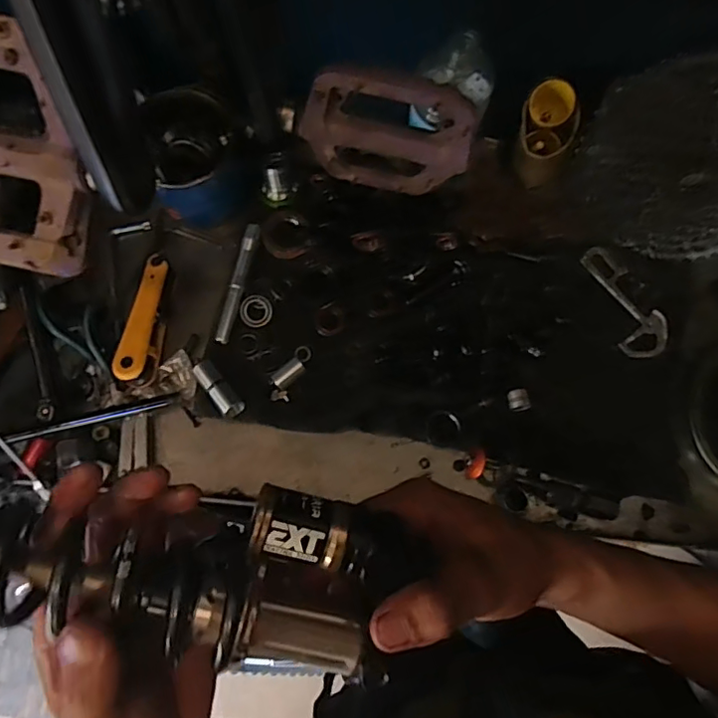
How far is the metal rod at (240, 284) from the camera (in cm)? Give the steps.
Edges: (255, 223), (219, 343)
Real size across the view ≈ 12.9 cm
Apparent size = √((255 − 219)² + (343 − 223)²) = 125 px
Focal length ≈ 560 px
Depth = focal length × real size / apparent size = 560 × 12.9 / 125 = 57.8 cm
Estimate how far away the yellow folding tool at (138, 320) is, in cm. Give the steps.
Edges: (167, 261), (125, 383)
Real size across the view ≈ 12.7 cm
Apparent size = √((167 − 125)² + (383 − 261)²) = 129 px
Depth = focal length × real size / apparent size = 560 × 12.7 / 129 = 55.1 cm
